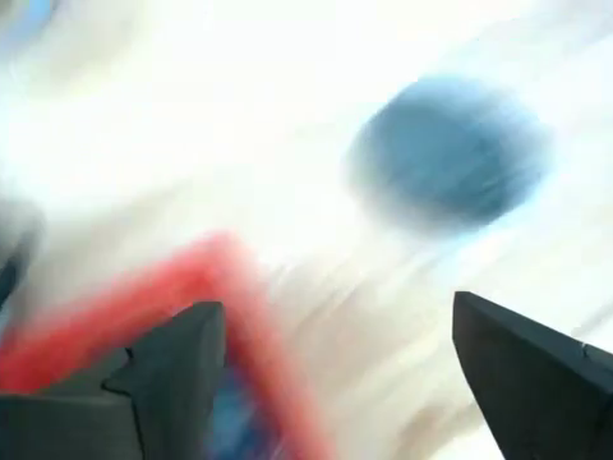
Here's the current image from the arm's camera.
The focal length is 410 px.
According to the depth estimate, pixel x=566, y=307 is 23.7 cm from the camera.
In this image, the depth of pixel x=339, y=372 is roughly 23.0 cm.
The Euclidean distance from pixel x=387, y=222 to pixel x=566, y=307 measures 11.3 cm.
